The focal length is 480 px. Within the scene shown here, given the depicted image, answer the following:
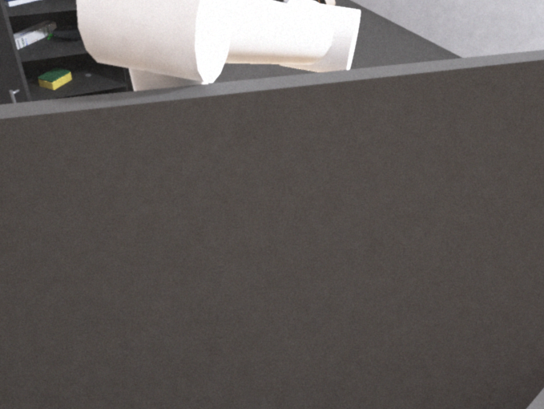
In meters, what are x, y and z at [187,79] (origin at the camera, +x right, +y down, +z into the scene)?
(-0.069, -0.100, 0.389)

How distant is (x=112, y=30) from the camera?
1.138 ft

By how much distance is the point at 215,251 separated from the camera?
46.4 cm

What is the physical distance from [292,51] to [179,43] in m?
0.210

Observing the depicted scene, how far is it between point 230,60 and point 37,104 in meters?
0.183

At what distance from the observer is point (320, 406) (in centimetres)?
77.6

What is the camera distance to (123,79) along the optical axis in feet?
6.481

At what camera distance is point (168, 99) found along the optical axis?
0.350m

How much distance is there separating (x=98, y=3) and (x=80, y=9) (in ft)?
0.052

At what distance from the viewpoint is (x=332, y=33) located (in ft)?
1.954

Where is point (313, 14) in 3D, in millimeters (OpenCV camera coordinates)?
(49, -223, 568)

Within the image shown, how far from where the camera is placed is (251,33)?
0.435m

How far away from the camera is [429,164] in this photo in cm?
49.7

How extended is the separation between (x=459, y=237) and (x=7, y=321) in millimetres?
509

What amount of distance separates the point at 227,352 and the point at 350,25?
42.7 centimetres

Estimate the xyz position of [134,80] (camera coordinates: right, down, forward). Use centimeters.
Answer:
(-11.4, -10.2, 39.8)

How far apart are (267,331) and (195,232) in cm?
20.5

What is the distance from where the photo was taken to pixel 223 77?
9.243 ft
